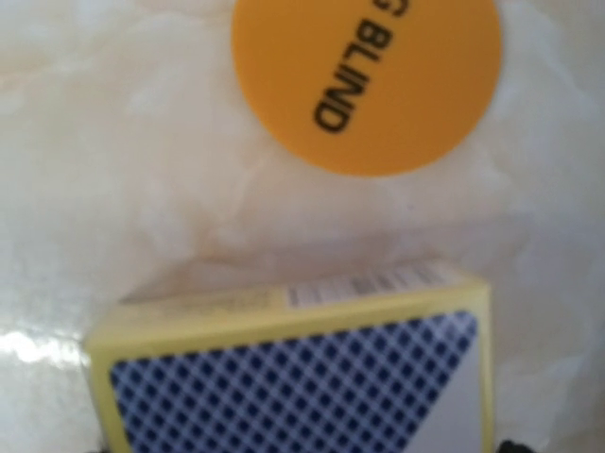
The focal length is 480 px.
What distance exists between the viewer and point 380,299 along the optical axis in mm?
73

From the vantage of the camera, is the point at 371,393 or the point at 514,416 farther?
the point at 514,416

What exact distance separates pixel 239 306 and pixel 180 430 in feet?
0.073

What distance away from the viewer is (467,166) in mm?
87

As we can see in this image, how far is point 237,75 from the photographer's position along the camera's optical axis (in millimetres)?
80

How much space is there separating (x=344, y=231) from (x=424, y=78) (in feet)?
0.101

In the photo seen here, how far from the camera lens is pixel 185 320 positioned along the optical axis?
0.074 meters

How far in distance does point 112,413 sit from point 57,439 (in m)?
0.034

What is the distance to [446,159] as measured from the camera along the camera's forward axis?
86 millimetres

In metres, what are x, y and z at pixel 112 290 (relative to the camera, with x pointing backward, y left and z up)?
(-0.087, 0.035, -0.012)

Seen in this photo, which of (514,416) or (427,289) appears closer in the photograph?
(427,289)

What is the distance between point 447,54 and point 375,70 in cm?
1.4

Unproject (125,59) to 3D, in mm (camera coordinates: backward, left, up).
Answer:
(-80, 31, 30)

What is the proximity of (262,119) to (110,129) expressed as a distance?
0.090ft

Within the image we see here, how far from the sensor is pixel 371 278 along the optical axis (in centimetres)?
8.3

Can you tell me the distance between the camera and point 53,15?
7.8cm

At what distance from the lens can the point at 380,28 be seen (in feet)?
0.260

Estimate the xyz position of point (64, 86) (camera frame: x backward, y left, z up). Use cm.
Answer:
(-8.0, 4.2, 2.5)

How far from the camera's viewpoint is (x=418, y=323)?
0.071 meters

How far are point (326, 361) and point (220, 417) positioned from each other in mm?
19
